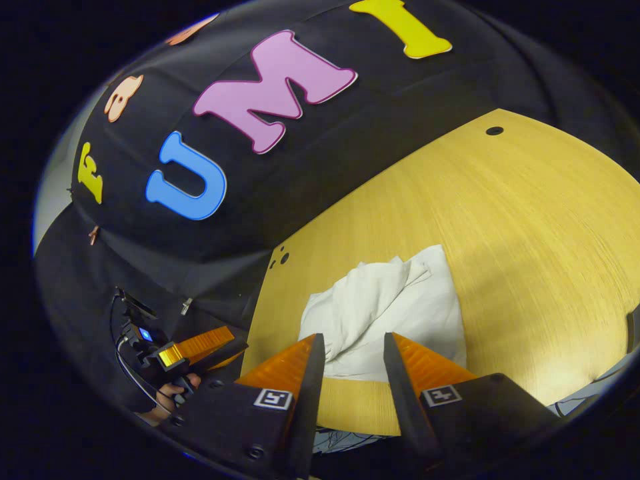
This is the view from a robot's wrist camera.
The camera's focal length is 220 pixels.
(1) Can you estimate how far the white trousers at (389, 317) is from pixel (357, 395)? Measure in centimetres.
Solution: about 17.1 cm
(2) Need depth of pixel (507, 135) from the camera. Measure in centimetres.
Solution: about 30.8 cm
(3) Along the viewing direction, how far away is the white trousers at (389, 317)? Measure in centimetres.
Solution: about 30.3 cm
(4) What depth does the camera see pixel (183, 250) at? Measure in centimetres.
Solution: about 82.6 cm
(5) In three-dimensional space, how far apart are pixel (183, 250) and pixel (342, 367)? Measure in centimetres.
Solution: about 86.3 cm
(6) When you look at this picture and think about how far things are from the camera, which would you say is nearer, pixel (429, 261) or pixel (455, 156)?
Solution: pixel (429, 261)
